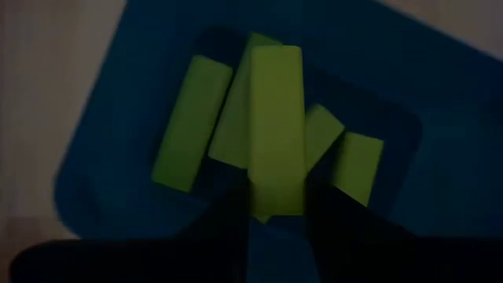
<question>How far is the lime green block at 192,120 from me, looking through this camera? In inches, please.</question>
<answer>5.4 inches</answer>
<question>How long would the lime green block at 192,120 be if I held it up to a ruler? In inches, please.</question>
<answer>2.8 inches</answer>
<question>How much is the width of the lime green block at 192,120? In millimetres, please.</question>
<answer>23 millimetres</answer>
